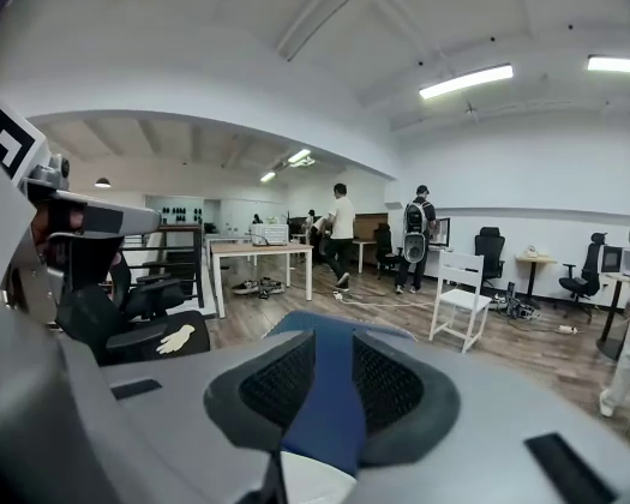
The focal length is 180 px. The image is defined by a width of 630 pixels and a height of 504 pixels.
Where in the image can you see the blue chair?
(328,400)

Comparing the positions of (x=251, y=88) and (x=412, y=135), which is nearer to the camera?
(x=251, y=88)

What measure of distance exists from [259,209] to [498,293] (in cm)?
590.9

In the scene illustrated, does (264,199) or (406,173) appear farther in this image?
(264,199)

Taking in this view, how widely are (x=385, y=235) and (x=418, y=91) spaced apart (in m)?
2.564

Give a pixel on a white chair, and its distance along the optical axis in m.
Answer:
(463, 298), 1.220 m

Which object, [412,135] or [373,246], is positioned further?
[373,246]

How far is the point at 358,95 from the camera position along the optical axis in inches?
93.03

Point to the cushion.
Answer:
(310, 497)

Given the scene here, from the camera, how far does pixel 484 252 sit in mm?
2153

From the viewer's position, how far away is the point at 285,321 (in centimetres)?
37.9

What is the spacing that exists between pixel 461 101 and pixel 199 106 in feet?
11.591

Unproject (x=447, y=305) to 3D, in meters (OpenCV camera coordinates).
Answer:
(1.679, 0.722, 1.943)

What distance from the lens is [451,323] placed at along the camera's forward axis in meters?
1.472

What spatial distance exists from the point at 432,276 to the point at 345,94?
3.618 metres

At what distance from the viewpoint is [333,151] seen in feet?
7.532

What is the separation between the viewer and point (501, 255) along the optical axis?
2.006 m

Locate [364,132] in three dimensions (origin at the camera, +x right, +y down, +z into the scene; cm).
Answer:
(77.4, -197.0, 255.1)

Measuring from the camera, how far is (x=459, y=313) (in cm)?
169.1

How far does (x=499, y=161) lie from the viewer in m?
1.744
